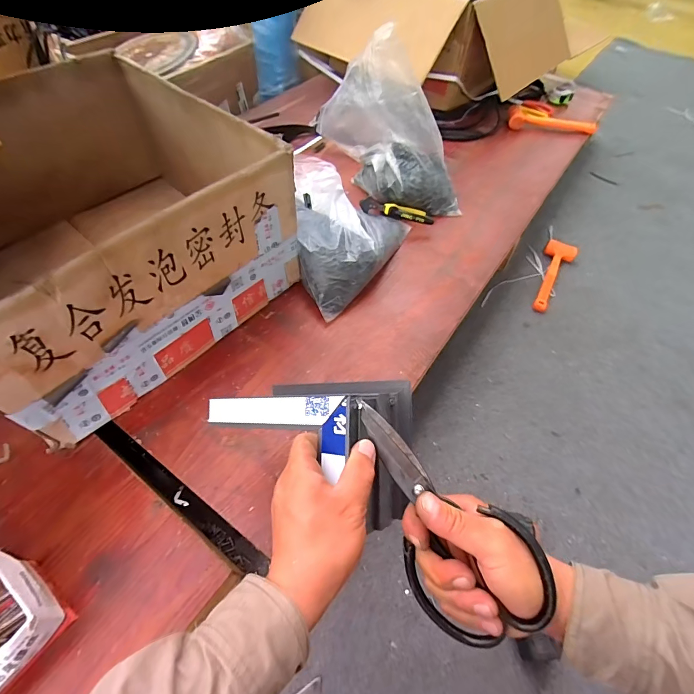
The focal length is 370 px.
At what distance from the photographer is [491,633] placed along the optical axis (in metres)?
0.279

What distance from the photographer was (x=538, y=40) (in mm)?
1148

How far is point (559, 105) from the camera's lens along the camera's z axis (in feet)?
4.285

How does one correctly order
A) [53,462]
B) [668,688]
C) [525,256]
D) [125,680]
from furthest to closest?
[525,256] > [53,462] > [668,688] > [125,680]

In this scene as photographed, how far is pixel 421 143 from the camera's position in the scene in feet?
2.888

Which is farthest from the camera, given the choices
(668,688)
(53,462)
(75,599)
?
(53,462)

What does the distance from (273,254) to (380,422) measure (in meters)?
0.436

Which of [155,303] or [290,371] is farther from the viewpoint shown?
[290,371]

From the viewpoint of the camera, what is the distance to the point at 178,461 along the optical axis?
54.9 cm

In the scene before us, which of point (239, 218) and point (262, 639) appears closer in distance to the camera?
point (262, 639)

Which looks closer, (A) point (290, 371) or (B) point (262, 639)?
(B) point (262, 639)

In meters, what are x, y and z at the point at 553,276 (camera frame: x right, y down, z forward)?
(0.567, -0.195, 1.031)

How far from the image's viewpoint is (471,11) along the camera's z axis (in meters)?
0.998

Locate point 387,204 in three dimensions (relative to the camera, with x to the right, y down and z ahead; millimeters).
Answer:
(93, -324, 856)

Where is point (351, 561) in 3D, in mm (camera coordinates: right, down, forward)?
(3, 157, 274)

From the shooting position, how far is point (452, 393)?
0.820 metres

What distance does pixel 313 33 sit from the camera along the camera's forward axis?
1213 mm

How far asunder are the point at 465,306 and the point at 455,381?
0.596 feet

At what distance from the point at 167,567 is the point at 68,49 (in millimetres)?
1435

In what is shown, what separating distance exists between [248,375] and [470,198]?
0.741 meters

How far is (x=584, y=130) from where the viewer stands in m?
1.187

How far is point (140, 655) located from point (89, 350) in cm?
37.7

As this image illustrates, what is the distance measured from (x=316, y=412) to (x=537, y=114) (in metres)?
1.371
